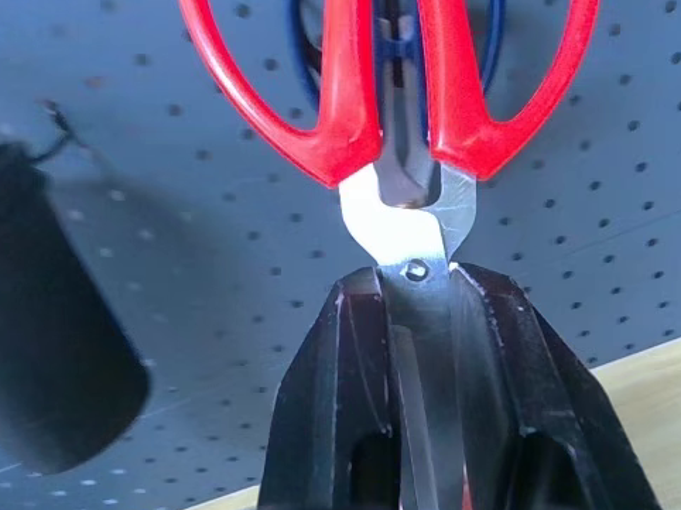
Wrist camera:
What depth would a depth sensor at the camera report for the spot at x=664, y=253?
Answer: 30.2 cm
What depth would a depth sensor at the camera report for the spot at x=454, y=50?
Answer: 9.0 cm
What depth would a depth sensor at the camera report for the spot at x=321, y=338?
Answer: 7.8 cm
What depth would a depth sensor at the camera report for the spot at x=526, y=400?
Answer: 6.7 cm
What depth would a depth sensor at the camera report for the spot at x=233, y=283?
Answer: 30.0 cm
